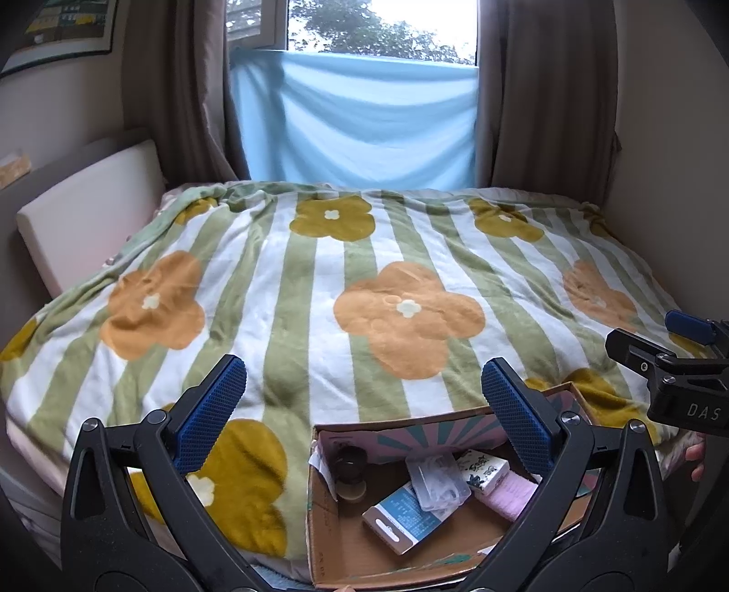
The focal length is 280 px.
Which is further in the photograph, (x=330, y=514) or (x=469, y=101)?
(x=469, y=101)

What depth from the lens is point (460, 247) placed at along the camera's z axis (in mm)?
695

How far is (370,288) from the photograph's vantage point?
1.890 feet

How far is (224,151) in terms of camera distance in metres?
1.008

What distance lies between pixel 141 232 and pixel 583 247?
1269mm

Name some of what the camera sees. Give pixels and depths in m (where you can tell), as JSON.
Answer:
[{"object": "dark round jar", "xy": [347, 469], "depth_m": 0.244}, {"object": "clear plastic case", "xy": [437, 479]}, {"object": "flat white-and-blue carton", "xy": [403, 520]}]

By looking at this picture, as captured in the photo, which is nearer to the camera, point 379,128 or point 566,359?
point 566,359

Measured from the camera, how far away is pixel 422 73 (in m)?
0.936

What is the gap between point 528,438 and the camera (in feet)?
0.218

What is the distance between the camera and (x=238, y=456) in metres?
0.284

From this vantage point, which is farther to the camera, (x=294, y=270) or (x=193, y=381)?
(x=294, y=270)

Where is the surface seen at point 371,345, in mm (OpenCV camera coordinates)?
(10, 111, 449)

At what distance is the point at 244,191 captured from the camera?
0.867 metres

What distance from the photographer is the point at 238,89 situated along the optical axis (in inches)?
37.02

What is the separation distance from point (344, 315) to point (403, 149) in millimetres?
920

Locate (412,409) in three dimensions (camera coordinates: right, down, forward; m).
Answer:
(0.067, 0.187, 0.365)

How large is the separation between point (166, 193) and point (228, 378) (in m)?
1.017

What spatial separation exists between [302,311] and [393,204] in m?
0.520
